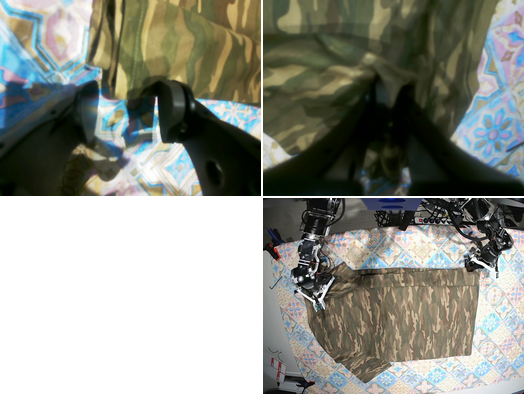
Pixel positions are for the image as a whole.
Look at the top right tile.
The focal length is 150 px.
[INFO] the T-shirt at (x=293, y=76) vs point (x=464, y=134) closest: The T-shirt at (x=293, y=76)
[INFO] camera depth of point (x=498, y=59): 19.1 centimeters
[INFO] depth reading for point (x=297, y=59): 11.5 centimeters
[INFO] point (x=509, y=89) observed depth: 20.7 centimeters
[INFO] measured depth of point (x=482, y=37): 16.6 centimeters
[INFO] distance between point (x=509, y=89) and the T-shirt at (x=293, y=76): 25.2 centimeters
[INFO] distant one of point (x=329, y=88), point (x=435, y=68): Point (x=435, y=68)
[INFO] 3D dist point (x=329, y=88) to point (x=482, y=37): 16.7 centimeters
